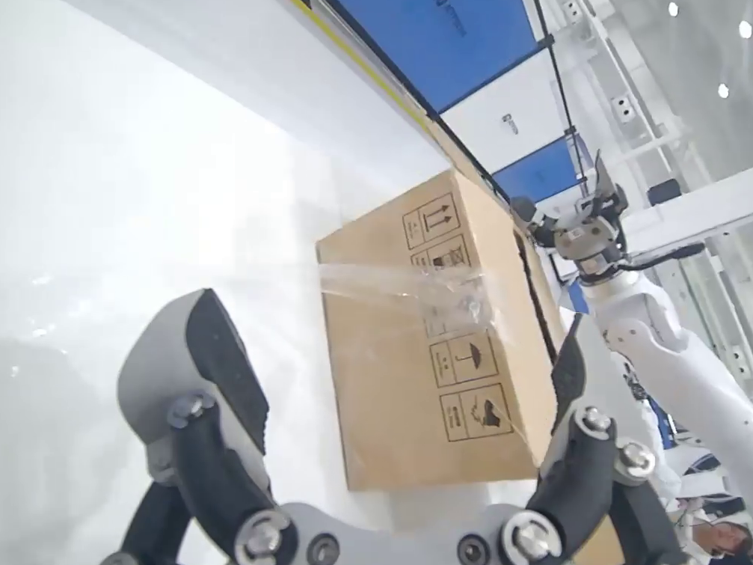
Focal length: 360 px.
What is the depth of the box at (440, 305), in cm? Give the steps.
Physical size: about 22.9 cm
Edges: (426, 181), (462, 482)
Apparent size = sqrt((462 - 426)^2 + (482 - 181)^2) = 303 px
Distance from the camera = focal length * physical size / apparent size = 360 * 22.9 / 303 = 27.2 cm
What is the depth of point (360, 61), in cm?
235.6
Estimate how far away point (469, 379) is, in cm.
24.8
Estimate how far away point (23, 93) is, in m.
0.185
